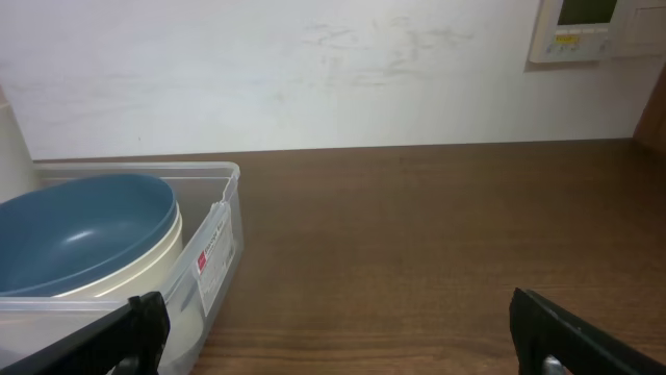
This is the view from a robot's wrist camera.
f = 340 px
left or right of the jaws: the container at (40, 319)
Left.
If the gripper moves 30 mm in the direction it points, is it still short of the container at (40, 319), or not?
Yes.
